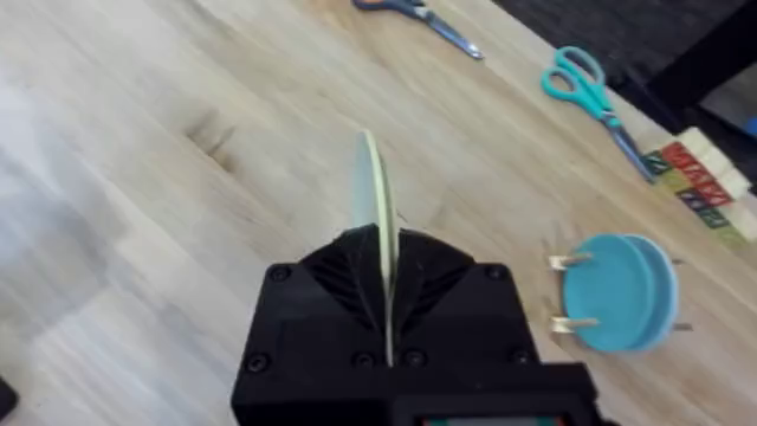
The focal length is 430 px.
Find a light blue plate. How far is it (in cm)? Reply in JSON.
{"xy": [657, 278], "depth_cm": 39.2}
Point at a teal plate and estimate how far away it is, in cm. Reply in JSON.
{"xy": [606, 290], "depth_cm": 42.7}
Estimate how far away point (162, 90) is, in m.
0.512
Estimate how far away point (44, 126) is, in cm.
48.8
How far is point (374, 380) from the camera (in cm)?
10.2
